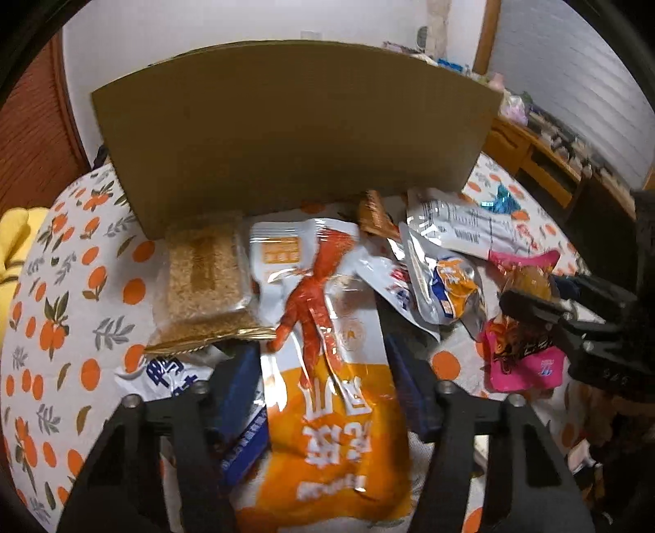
Looking at this photo, is the spot at pixel column 245, row 302 farther from the camera than the spot at pixel column 321, row 236? (yes/no)
Answer: No
Tell me how far into the scene the spot at pixel column 478, row 96 sits, measured from the camera. In m, please.
Answer: 0.137 m
Could you estimate how far the spot at pixel column 401, row 474 is from the camera in m?
Answer: 0.082 m
The spot at pixel column 373, row 276 is how far from the camera in m?
Answer: 0.134 m
